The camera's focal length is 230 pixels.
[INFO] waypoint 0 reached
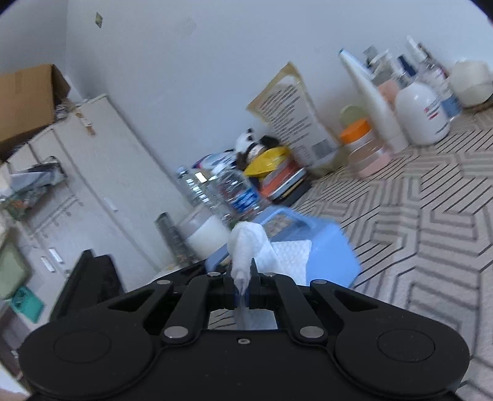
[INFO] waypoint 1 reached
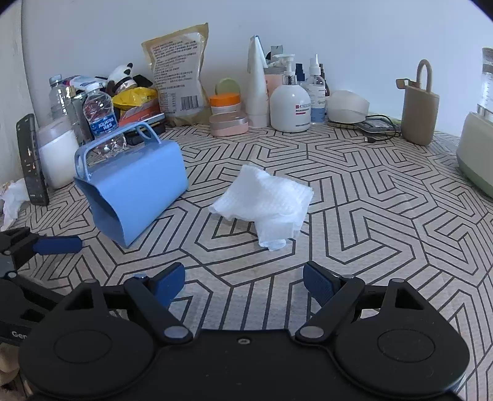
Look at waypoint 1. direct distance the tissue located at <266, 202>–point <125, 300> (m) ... 0.13
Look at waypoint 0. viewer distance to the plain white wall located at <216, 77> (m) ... 0.58
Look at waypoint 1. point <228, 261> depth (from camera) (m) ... 0.17
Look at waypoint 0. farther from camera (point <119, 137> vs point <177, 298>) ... point <119, 137>
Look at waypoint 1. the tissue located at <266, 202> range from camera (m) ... 0.18
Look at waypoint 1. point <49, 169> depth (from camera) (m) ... 0.27
